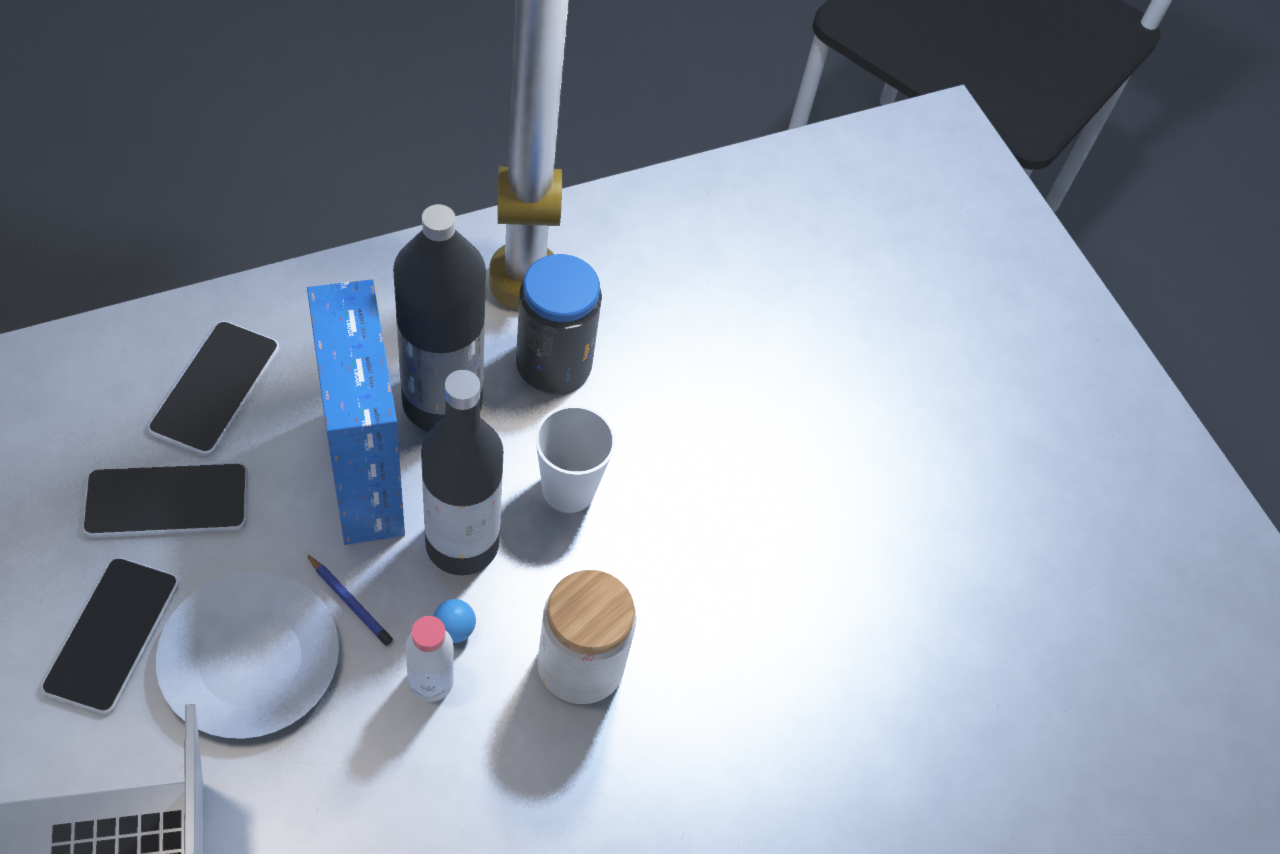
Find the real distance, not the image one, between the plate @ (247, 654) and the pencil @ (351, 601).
11 cm
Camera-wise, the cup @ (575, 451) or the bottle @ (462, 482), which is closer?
the bottle
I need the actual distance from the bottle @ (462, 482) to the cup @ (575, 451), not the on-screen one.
23 cm
